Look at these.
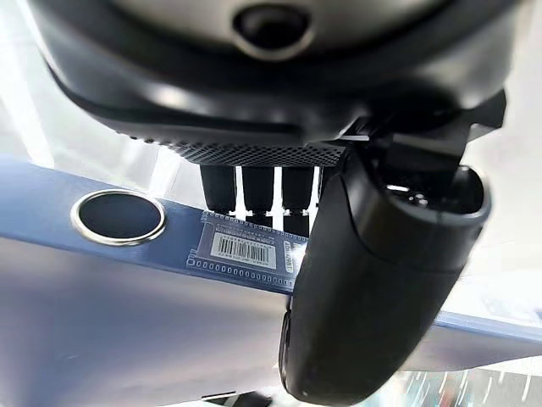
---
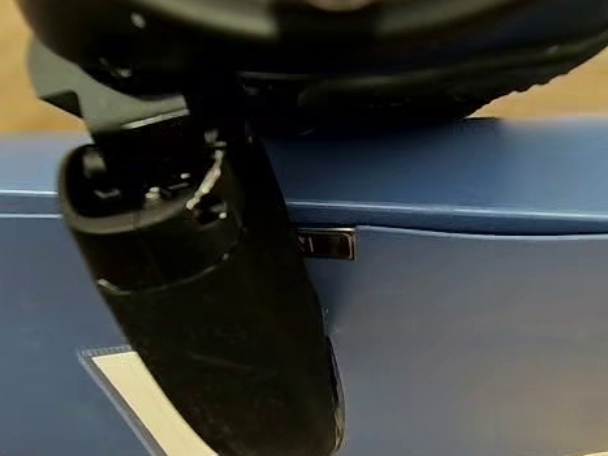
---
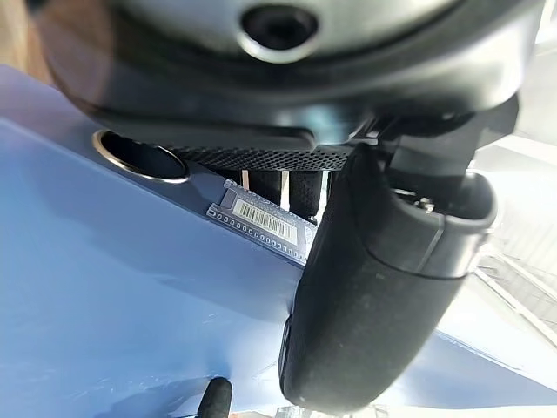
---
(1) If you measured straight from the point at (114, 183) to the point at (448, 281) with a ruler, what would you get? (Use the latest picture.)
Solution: 0.104 metres
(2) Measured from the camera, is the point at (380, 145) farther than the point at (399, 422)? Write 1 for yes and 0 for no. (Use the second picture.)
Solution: 0
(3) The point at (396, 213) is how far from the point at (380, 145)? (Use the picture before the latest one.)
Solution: 0.020 metres
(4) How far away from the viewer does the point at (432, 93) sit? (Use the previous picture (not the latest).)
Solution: 0.065 metres
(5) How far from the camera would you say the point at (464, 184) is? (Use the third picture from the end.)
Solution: 0.059 metres
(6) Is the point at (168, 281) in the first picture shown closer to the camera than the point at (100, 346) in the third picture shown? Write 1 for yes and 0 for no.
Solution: 1
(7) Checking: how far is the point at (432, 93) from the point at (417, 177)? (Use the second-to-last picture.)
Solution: 0.023 metres
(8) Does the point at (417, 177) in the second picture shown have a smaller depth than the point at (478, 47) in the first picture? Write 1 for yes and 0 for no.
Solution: 0
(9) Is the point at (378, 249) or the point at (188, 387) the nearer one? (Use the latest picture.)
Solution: The point at (378, 249)
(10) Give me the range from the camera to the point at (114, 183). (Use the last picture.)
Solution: 0.089 metres
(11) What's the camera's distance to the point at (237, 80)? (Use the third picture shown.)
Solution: 0.053 metres
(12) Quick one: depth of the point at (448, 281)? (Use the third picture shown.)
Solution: 0.064 metres
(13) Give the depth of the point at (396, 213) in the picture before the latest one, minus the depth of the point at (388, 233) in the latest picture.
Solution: 0.021 metres
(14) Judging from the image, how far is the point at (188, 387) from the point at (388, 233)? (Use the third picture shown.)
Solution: 0.161 metres
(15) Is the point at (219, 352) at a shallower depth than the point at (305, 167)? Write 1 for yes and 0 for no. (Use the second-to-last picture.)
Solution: 1
